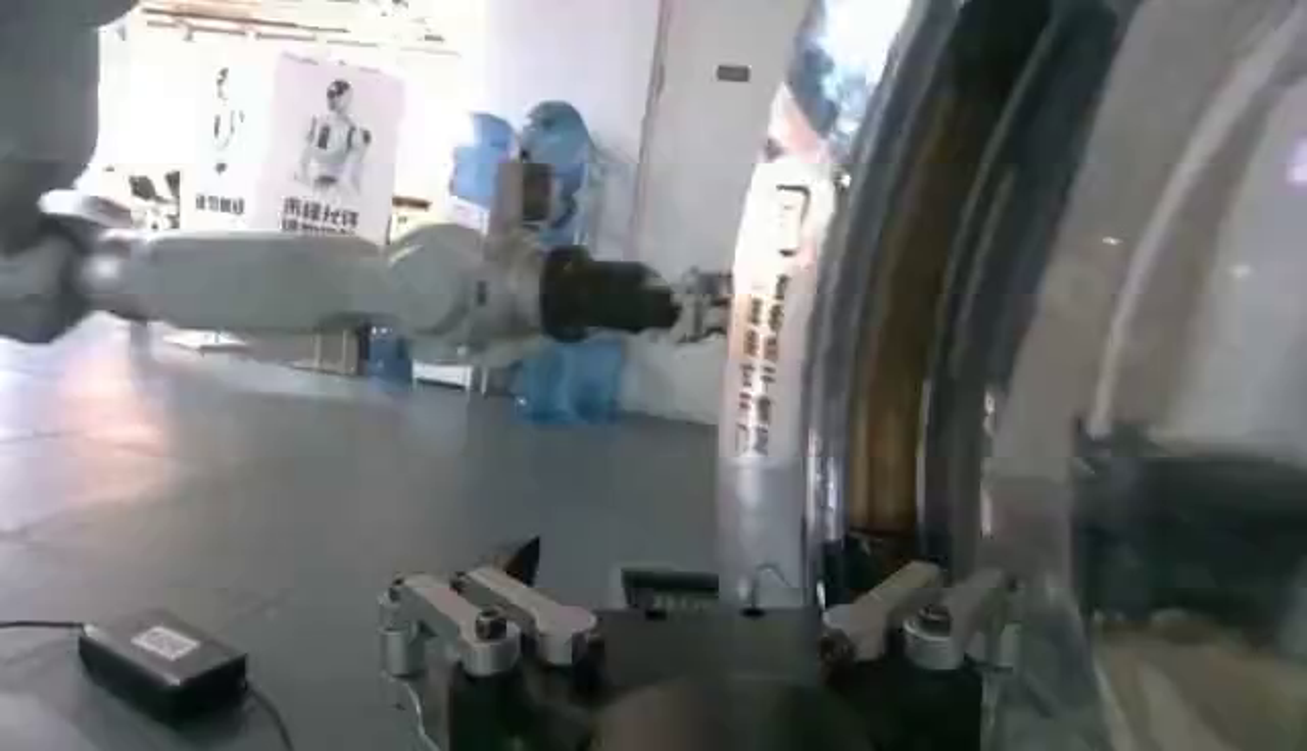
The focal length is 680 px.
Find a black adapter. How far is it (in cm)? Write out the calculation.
Location: (152, 658)
Edge pixels: (139, 706), (184, 624)
Size in the image = √((184 − 139)² + (706 − 624)²) = 94 px
Real size ≈ 9.7 cm
Distance from the camera = focal length × real size ÷ size in the image = 680 × 9.7 ÷ 94 = 70.2 cm
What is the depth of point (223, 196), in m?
1.962
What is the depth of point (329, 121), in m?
1.918
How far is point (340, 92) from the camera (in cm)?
191.3
